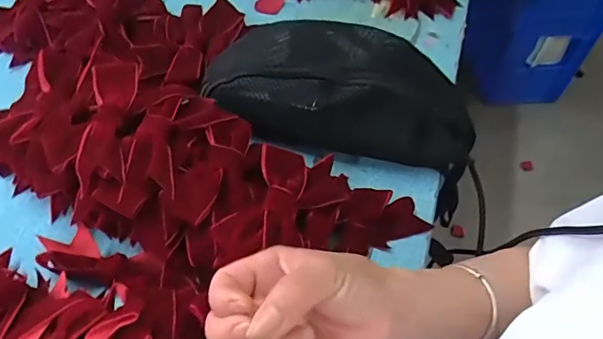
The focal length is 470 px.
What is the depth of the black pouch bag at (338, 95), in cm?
49.1
